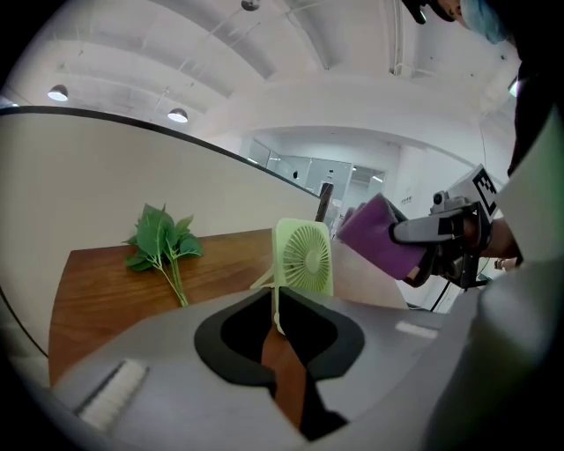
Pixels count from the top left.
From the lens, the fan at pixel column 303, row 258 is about 19.5 centimetres away.
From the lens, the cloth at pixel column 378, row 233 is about 12.9 centimetres away.
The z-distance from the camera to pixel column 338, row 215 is 351.5 centimetres.
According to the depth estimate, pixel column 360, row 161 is 301.8 centimetres from the camera.
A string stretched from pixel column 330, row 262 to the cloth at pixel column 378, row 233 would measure 11.8 centimetres.
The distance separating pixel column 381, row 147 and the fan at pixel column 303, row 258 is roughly 412.6 centimetres.
